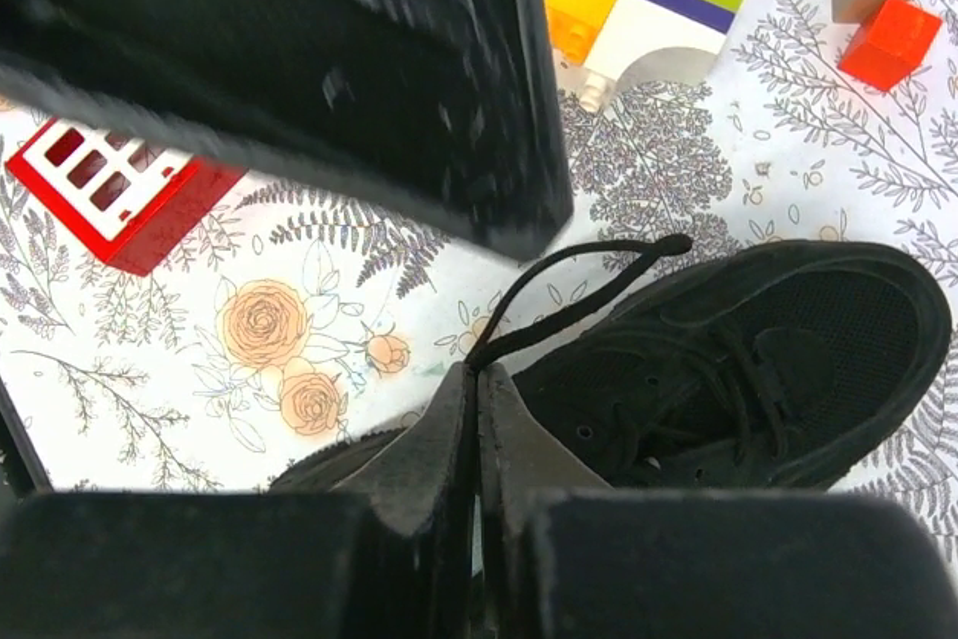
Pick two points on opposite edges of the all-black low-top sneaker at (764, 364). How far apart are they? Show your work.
Actual size ~ 14.1 cm
Edge pixels: (535, 362), (940, 366)
Size in the image = sqrt((940 - 535)**2 + (366 - 362)**2) = 405 px
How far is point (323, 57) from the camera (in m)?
0.08
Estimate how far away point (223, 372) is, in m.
0.29
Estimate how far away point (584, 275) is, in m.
0.29
